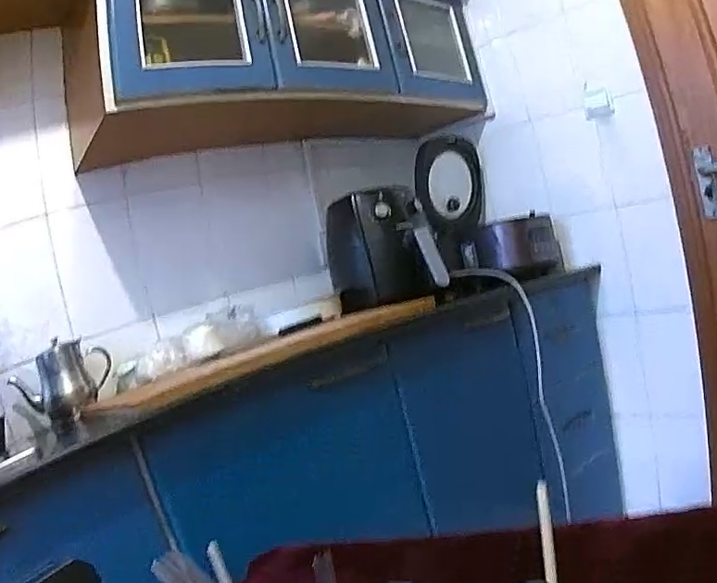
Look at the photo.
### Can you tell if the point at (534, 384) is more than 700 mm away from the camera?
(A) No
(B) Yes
B

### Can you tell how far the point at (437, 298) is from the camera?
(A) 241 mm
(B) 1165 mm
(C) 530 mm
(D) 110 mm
B

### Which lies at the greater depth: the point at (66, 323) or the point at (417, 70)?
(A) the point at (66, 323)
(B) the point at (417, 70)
B

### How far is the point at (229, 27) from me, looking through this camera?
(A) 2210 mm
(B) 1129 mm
B

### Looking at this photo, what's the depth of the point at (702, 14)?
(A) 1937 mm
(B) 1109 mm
B

